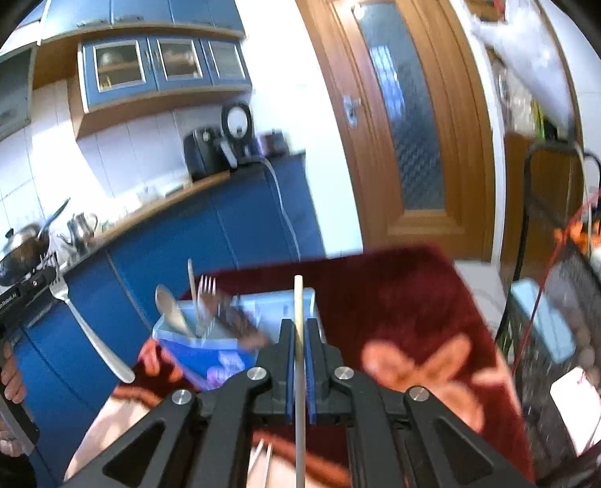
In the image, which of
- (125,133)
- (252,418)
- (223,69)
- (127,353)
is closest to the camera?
(252,418)

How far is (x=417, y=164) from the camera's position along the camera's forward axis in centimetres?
118.9

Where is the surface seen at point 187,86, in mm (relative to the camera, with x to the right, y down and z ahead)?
(-572, -830, 968)

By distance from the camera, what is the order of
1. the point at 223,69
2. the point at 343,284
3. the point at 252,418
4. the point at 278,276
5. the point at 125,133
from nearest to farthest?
the point at 252,418
the point at 343,284
the point at 278,276
the point at 125,133
the point at 223,69

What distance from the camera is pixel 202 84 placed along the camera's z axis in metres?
1.043

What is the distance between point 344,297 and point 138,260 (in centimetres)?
65.8

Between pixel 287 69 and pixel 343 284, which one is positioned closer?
pixel 343 284

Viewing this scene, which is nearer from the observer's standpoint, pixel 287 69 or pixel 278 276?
pixel 278 276

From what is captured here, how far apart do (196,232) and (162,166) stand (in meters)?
0.661

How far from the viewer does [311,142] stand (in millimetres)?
1436

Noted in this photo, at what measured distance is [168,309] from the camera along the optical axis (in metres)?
0.266

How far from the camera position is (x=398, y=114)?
1.100 meters

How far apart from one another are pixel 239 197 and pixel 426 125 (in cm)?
102.9

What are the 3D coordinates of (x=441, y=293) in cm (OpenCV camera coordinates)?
(21.3, 7.0, 31.9)

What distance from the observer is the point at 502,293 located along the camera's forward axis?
0.945m

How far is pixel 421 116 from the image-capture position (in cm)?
104.6

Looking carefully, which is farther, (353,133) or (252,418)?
(353,133)

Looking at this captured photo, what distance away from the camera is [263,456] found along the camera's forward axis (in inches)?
6.83

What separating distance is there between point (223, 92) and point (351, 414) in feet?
5.374

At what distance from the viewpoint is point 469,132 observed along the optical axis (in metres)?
0.951

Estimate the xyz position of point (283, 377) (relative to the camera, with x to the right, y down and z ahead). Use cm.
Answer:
(-0.6, 4.7, 7.8)

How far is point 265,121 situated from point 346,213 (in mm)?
827
